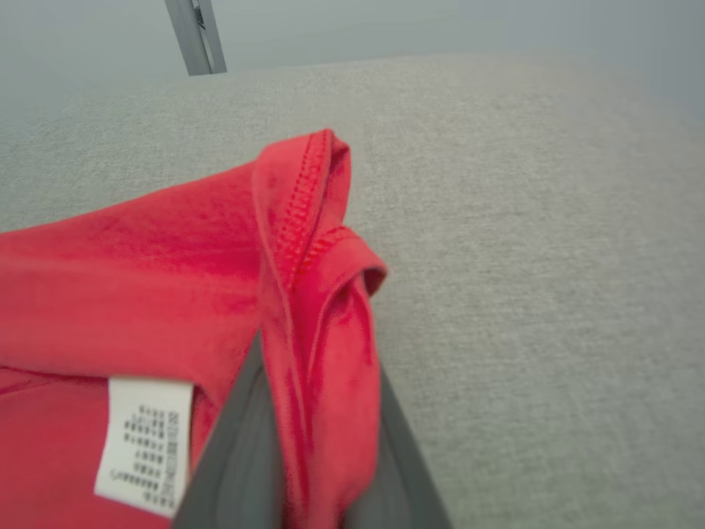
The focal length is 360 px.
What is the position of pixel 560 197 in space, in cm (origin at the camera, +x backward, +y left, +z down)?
(-18.2, -10.0, -3.3)

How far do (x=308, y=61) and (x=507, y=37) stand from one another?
0.311m

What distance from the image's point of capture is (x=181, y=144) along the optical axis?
8.10 inches

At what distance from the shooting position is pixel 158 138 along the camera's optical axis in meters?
0.211

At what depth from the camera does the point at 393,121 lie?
0.740 ft

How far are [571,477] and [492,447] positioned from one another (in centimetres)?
2.3

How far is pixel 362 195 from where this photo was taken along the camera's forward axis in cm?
17.7

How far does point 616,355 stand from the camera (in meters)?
0.131

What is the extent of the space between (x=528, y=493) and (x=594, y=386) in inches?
1.69

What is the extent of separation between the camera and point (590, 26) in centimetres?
56.2

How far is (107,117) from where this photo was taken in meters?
0.236

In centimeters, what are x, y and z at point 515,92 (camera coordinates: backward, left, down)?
(-25.7, -11.2, -11.9)

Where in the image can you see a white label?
(145, 441)

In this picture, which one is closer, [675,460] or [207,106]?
[675,460]

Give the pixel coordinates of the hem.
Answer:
(318, 294)

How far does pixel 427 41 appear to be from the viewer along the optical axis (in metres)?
0.559

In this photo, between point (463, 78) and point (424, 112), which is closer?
point (424, 112)

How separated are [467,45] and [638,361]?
22.92 inches

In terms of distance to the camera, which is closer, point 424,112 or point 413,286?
point 413,286
